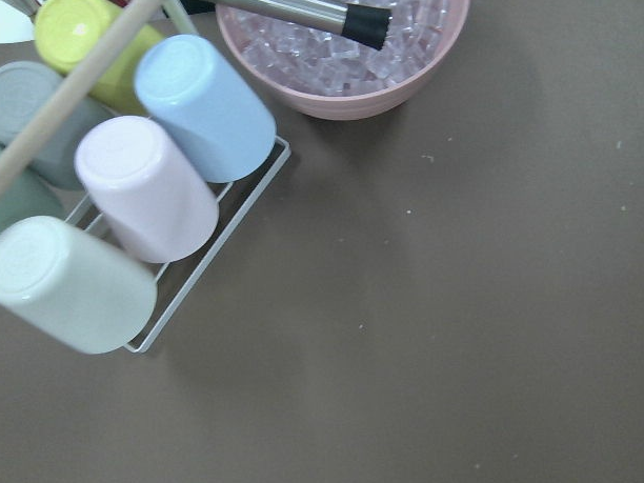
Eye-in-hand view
Operator: Is pixel x=192, y=434 more than 0.2 m from where the picture was taken?
Robot: yes
Operator: how far is pixel x=413, y=268 from pixel x=133, y=128 in real life
Measure in m. Leave out the unit.
Robot: 0.24
Operator: Could you check which is nearer to the camera, pixel x=46, y=126 or pixel x=413, y=268?
Robot: pixel x=46, y=126
Operator: Tell me the distance from the camera to pixel x=335, y=255. Measure in m. Leave out the unit.
Robot: 0.42
Operator: How far does the camera sit from pixel x=133, y=128 in m? Leave out the unit.
Robot: 0.29
